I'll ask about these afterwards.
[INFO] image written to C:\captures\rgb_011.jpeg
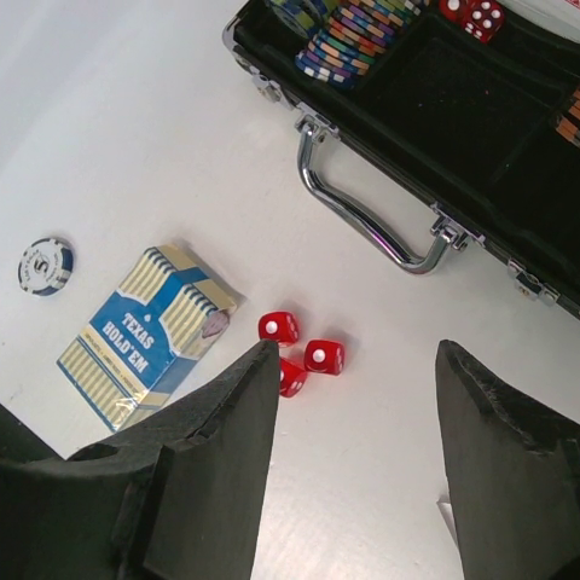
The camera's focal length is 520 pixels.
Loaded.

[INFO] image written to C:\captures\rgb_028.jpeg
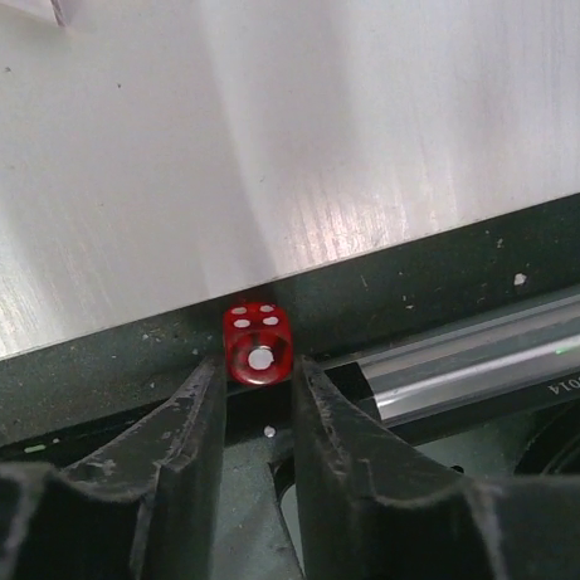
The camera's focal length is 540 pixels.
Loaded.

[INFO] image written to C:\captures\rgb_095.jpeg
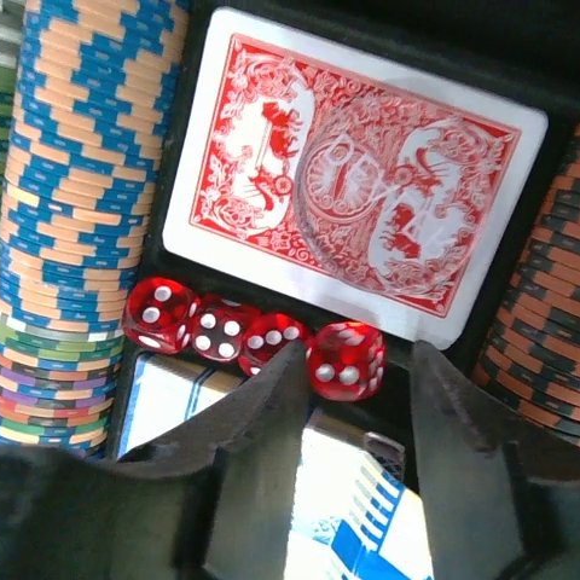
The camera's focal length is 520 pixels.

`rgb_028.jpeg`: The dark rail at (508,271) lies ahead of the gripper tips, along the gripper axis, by 2.6 cm.
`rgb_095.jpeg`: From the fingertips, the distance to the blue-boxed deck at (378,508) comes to 4.7 cm.
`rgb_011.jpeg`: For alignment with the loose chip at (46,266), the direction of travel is left.
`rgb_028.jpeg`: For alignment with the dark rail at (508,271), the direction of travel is right.
